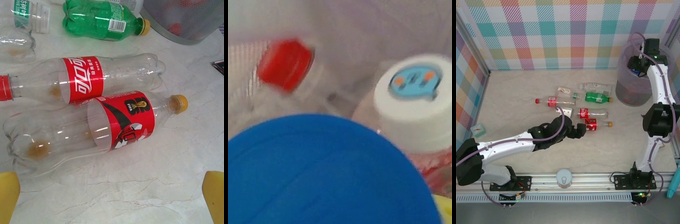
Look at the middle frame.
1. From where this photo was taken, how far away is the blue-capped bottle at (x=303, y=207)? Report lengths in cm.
6.3 cm.
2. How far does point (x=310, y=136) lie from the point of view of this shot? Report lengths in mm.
67 mm.
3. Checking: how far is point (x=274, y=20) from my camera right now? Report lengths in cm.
14.4 cm.
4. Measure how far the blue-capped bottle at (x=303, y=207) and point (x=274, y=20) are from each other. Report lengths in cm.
10.2 cm.
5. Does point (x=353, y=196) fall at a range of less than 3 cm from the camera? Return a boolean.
False
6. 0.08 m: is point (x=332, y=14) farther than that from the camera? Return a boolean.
True
